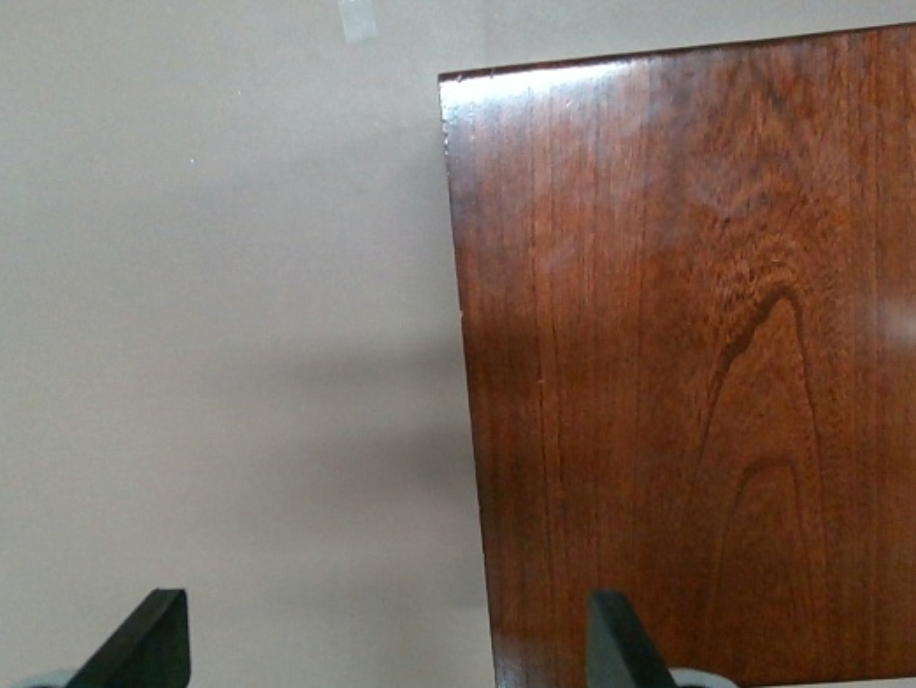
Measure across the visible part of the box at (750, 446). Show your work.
True size ≈ 33.7 cm
Edge pixels: (712, 49), (773, 685)
Apparent size = √((773 - 712)² + (685 - 49)²) = 639 px
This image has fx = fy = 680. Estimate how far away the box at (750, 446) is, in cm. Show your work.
Depth = focal length · true size / apparent size = 680 · 33.7 / 639 = 35.9 cm
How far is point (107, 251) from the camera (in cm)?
54.3
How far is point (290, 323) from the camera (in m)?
0.553
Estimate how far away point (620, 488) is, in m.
0.353
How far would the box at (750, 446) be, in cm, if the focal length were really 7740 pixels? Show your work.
Depth = focal length · true size / apparent size = 7740 · 33.7 / 639 = 408.2 cm
